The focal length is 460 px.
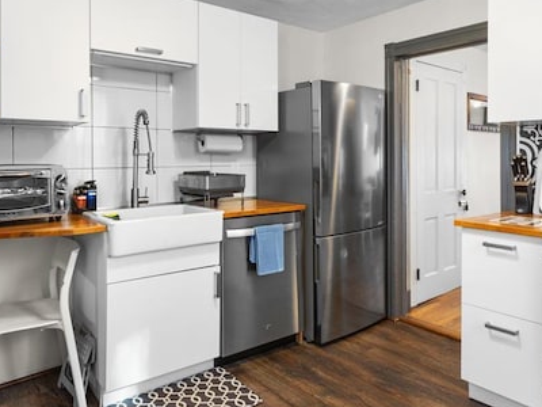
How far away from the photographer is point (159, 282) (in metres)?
2.45

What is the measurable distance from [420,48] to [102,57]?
6.95ft

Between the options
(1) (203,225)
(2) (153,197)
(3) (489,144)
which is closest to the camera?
(1) (203,225)

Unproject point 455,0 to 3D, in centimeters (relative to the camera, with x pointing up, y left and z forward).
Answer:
(135, -123, 298)

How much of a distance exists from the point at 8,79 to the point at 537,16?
2595mm

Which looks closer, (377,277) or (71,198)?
(71,198)

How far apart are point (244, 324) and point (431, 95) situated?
2415 mm

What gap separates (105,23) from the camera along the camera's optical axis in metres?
2.50

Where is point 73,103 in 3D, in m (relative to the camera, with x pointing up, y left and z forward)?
(0.52, 1.02, 2.42)

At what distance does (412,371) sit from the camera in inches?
106

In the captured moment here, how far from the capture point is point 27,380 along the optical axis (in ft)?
8.69

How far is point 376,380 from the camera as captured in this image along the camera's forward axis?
8.48ft

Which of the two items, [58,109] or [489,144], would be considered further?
[489,144]

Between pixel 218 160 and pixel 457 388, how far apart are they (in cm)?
214

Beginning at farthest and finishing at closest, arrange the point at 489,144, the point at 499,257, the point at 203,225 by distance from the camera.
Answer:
the point at 489,144 > the point at 203,225 > the point at 499,257

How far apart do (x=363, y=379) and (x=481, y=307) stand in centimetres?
80

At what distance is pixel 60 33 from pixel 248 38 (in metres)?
1.18

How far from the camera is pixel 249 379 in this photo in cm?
263

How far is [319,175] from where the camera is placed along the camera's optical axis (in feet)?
9.84

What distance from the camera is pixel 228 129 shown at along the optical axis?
9.91ft

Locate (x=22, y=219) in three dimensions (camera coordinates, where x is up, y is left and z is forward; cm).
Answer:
(-8, 123, 232)

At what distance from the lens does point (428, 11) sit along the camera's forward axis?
3149 mm

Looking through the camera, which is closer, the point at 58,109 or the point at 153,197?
the point at 58,109
